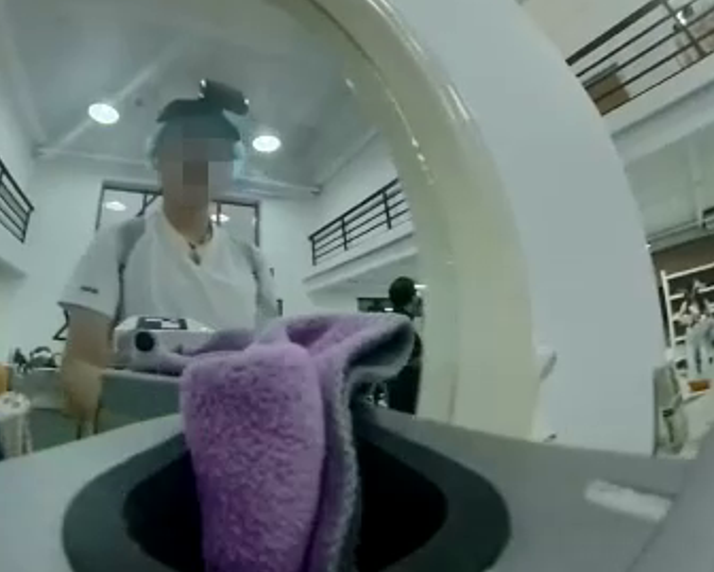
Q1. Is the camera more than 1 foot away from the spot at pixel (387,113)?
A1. no

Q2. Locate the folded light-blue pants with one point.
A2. folded light-blue pants not found

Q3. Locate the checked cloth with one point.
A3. not in frame

